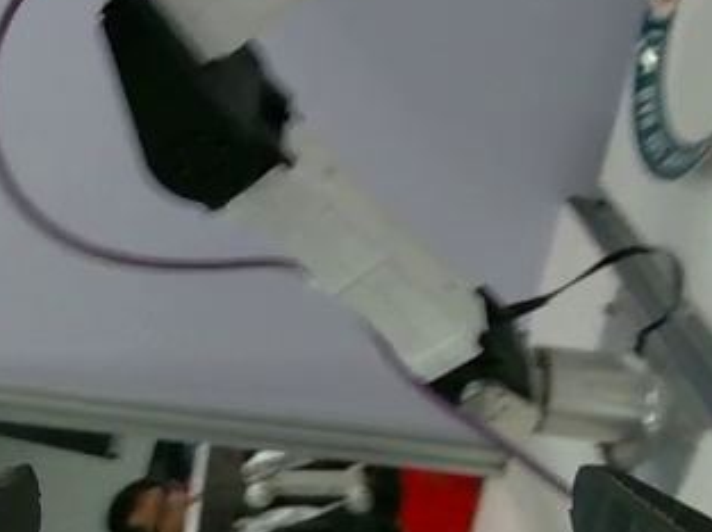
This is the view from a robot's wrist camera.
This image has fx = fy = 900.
How far does the camera sit from the point at [581, 221]?
(A) 841 millimetres
(B) 3243 millimetres
(C) 6368 millimetres
(D) 1651 millimetres
(A)
Is the point at [258, 76] less than 1000 millimetres away from where the picture was taken?
(A) No
(B) Yes
(B)
Distance from the point at [558, 469] to the point at [490, 248]?
(A) 412 millimetres
(B) 238 millimetres
(B)
Which one is more distant from the lens: the point at [642, 148] or the point at [490, 248]?
(A) the point at [490, 248]
(B) the point at [642, 148]
(A)
I'd like the distance from the camera to the point at [631, 330].
(A) 674 millimetres
(B) 387 millimetres
(A)
Work out how far the point at [558, 469] is from the camera's viewpoint.
(A) 1710 millimetres
(B) 815 millimetres
(B)
How far is the point at [631, 330] from the point at [642, 148]?
(A) 78 millimetres
(B) 136 millimetres
(C) 238 millimetres
(B)
